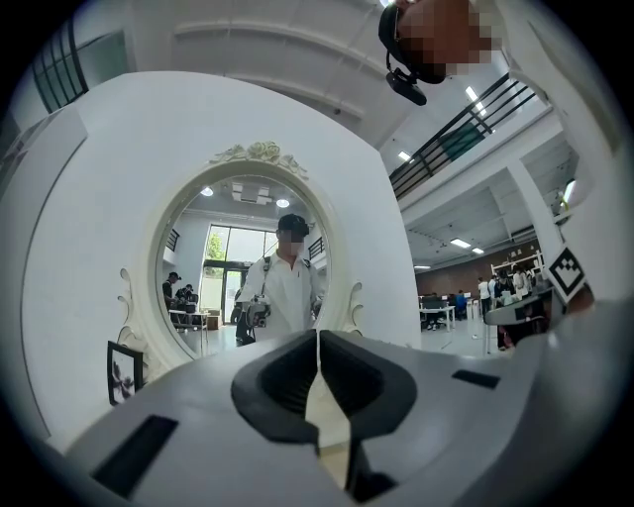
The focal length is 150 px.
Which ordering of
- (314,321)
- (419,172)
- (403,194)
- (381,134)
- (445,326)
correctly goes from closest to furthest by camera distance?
(314,321), (419,172), (403,194), (381,134), (445,326)

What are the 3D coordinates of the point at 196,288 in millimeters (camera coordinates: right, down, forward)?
(-285, 81, 302)

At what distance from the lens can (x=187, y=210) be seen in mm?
336

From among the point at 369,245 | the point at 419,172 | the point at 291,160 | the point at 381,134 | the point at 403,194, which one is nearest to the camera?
the point at 291,160

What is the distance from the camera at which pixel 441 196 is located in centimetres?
184.1

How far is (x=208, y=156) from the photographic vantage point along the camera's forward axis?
1.135 feet

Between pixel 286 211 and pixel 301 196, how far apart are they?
0.072m

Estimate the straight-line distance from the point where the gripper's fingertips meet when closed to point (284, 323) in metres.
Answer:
0.286

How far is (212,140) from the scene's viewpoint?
0.374 m

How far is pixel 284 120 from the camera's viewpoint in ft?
1.841

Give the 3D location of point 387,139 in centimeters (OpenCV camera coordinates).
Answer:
(190.4, -304.3, 309.9)

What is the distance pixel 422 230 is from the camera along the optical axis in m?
3.127

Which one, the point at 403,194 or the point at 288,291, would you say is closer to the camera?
the point at 288,291

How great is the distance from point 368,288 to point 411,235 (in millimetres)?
3669

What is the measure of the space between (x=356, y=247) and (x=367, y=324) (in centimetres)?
25.7

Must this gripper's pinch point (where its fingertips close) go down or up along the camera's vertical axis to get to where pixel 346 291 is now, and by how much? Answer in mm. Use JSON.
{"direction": "down", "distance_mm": 44}

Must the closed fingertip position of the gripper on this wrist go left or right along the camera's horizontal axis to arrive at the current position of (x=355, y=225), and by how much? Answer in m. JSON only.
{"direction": "right", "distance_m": 0.138}

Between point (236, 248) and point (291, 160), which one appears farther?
point (291, 160)

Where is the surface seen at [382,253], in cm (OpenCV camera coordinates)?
(26.5, -0.9, 55.2)

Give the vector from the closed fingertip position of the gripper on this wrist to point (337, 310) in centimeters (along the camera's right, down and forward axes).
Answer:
(4.9, 8.7, 25.3)

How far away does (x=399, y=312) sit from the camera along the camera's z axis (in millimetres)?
510

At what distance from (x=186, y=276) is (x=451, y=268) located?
6580 millimetres

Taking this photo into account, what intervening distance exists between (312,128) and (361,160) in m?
0.303

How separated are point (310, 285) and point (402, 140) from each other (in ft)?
18.106

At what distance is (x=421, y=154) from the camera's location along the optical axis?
226.4 centimetres

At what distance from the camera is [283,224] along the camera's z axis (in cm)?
44.0

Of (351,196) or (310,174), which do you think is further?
(351,196)
